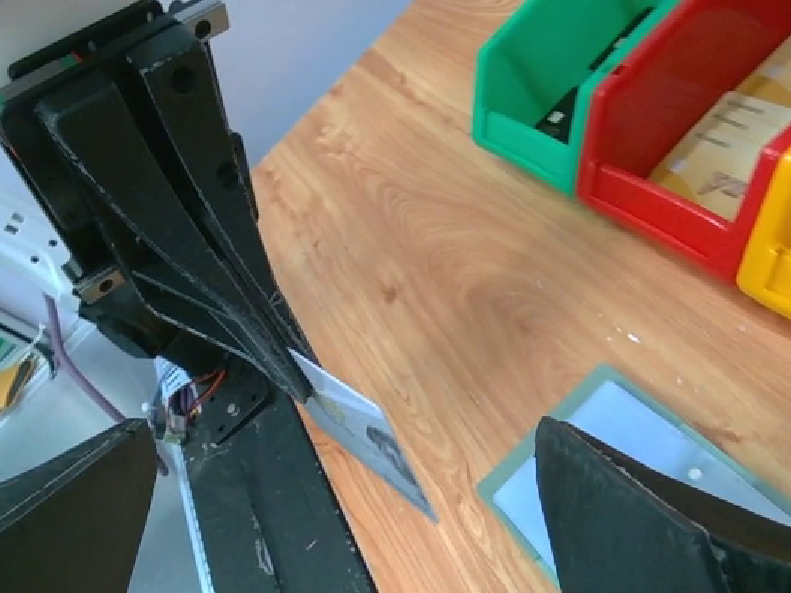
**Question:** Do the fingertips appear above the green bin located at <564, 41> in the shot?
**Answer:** no

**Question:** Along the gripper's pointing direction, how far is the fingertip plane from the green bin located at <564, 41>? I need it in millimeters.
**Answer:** approx. 389 mm

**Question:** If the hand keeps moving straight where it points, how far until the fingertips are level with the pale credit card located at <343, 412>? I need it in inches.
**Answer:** approx. 1.7 in

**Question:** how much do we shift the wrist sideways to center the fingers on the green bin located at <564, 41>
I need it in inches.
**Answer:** right: 6.4 in

